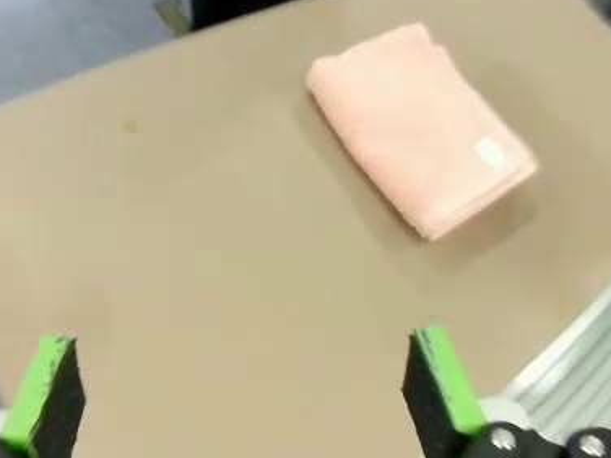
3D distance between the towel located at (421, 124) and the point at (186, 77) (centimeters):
29.9
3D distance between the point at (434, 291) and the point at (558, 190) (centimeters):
27.7
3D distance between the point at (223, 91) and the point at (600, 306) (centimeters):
70.1
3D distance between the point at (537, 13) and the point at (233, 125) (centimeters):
64.7
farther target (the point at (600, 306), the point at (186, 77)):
point at (600, 306)
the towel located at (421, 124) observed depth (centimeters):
70.5
